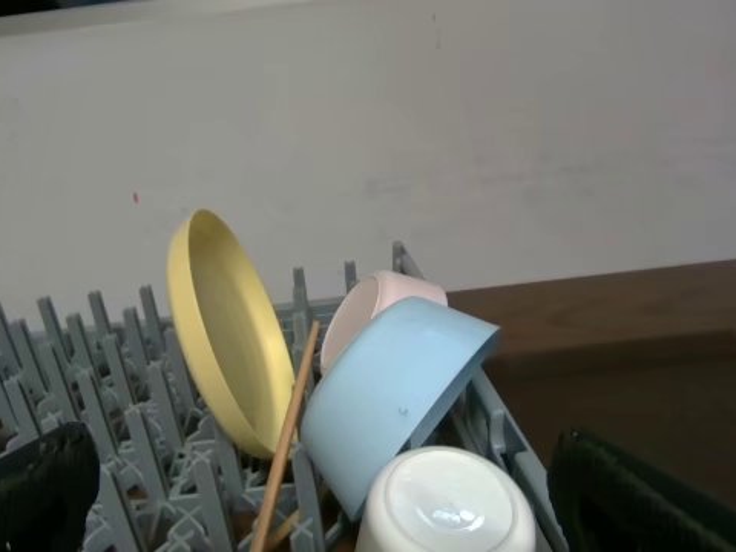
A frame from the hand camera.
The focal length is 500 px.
Input: what's the forward distance to the wooden chopstick at (x=279, y=459) from the fingertips along the gripper's pointing direction
Use a full sentence.
Output: The forward offset of the wooden chopstick at (x=279, y=459) from the gripper's fingertips along the gripper's pointing direction is 14.3 cm.
Input: Homework: in the wrist camera image, how far above or below the gripper axis is the wooden chopstick at (x=279, y=459)? Use a full sentence.
Output: Viewed through the wrist-mounted camera, the wooden chopstick at (x=279, y=459) is displaced vertically from the gripper's boresight by 15.0 cm down.
Input: The gripper must shift which way to line up with the wooden chopstick at (x=279, y=459), left or right? Use a full sentence.
Output: To grasp the wooden chopstick at (x=279, y=459), the jaws have to slide left.
